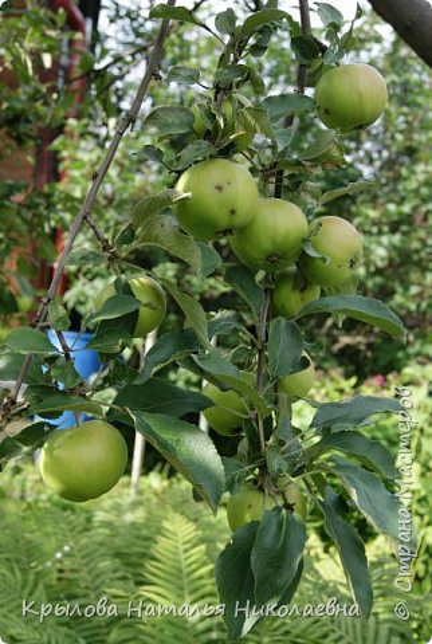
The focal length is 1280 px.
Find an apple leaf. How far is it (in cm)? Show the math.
Position in the image: (349, 552)
Endpoints: (326, 491), (369, 612)
Span in pixels = sqrt((369 - 326)^2 + (612 - 491)^2) = 128 px
Physical span ≈ 9.2 cm
Distance = focal length * physical span / span in pixels = 1280 * 9.2 / 128 = 92.0 cm
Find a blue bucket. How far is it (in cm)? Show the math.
Position in the image: (81, 365)
Endpoints: (69, 425), (81, 333)
Span in pixels = sqrt((81 - 69)^2 + (425 - 333)^2) = 93 px
Physical span ≈ 25.1 cm
Distance = focal length * physical span / span in pixels = 1280 * 25.1 / 93 = 345.5 cm
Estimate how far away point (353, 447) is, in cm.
94.1
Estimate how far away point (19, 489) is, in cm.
366.6
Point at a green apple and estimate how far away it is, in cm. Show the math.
Position in the image: (83, 460)
Endpoints: (43, 479), (124, 440)
Span in pixels = sqrt((124 - 43)^2 + (479 - 440)^2) = 90 px
Physical span ≈ 6.4 cm
Distance = focal length * physical span / span in pixels = 1280 * 6.4 / 90 = 91.0 cm
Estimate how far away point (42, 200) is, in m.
2.730
